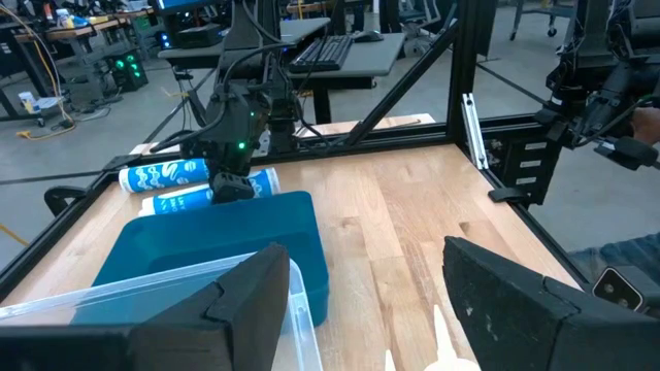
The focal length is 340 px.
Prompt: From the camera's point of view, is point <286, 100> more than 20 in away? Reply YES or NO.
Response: YES

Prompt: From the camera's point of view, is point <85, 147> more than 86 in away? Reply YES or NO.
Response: YES

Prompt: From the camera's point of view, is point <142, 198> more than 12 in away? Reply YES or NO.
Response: YES

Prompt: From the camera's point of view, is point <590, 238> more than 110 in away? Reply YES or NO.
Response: NO

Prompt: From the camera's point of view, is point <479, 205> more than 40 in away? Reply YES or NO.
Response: NO

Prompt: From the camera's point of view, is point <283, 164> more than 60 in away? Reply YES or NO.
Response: NO

